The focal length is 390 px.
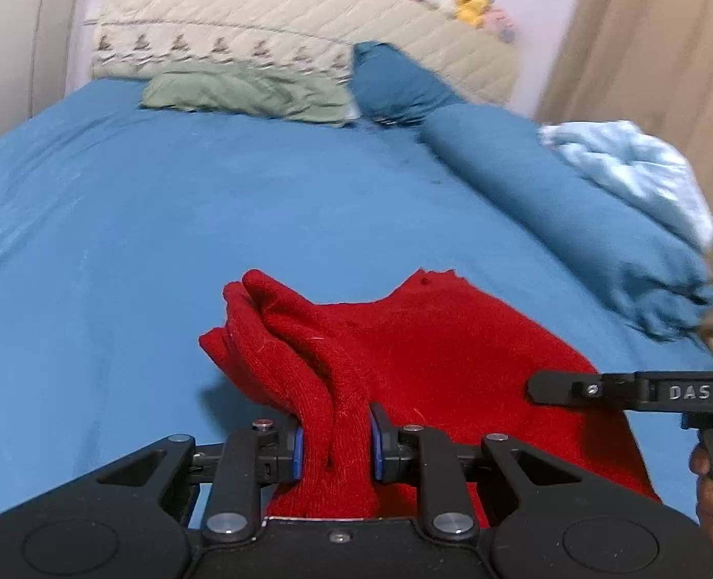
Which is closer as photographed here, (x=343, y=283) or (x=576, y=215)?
(x=343, y=283)

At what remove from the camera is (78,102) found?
73.2 centimetres

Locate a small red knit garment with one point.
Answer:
(437, 349)

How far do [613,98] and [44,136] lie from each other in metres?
1.549

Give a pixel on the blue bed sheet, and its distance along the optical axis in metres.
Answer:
(138, 236), 0.378 metres

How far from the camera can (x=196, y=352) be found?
27.8cm

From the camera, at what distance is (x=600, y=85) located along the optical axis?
0.979 m

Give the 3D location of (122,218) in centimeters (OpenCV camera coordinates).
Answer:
(-28.2, -9.3, 39.7)

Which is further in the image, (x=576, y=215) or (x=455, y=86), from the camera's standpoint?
(x=455, y=86)

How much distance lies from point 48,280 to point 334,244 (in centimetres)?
33.9

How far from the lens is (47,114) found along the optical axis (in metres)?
0.622

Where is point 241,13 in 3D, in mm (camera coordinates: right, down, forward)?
(-393, -1000, 1056)

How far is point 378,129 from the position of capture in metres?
1.159

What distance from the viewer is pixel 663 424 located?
37.9 cm

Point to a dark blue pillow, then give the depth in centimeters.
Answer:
(396, 87), 124.5 centimeters

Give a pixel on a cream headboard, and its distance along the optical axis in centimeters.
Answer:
(292, 24), 113.8 centimeters

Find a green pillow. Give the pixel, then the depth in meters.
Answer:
(246, 91), 0.932 meters

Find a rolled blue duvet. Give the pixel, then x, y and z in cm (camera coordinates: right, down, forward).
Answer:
(575,215), at (41.5, -14.9, 63.1)

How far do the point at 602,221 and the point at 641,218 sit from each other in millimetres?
99

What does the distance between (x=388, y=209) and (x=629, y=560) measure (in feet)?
2.049

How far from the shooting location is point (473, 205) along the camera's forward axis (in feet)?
2.614

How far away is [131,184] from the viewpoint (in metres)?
0.469

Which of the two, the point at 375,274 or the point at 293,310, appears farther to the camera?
the point at 375,274
